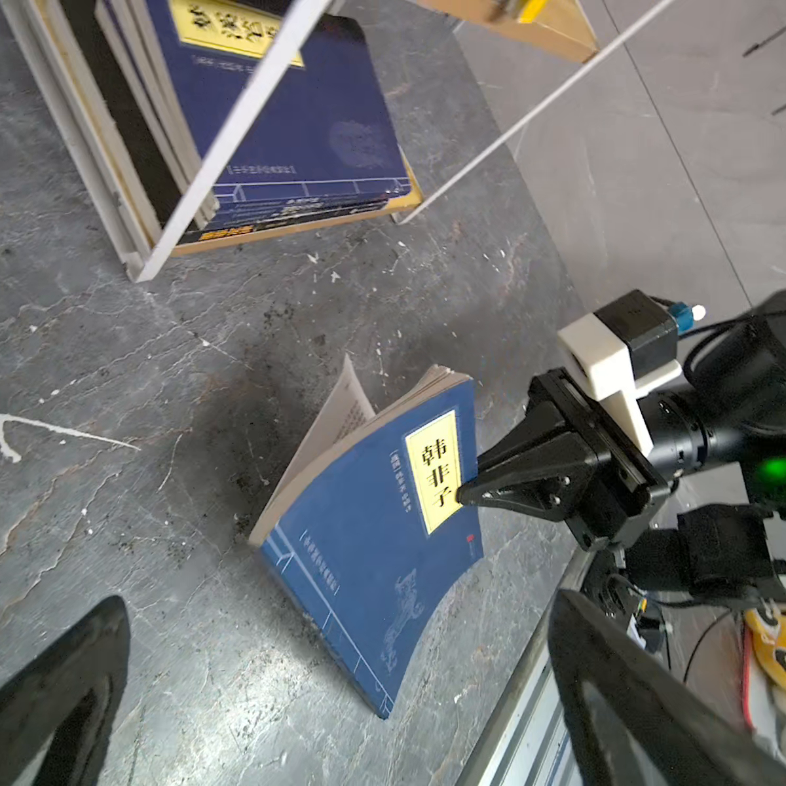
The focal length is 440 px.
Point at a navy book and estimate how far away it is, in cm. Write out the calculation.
Location: (367, 538)
Endpoints: (320, 630), (458, 374)
Apparent size = √((458 − 320)² + (630 − 374)²) = 291 px
Actual size ≈ 14.3 cm
Distance from the camera = focal length × actual size / apparent size = 440 × 14.3 / 291 = 21.6 cm
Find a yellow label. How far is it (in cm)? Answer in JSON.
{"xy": [432, 443], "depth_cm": 24.2}
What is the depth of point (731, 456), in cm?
28.9
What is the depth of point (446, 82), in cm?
65.6
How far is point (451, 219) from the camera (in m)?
0.542
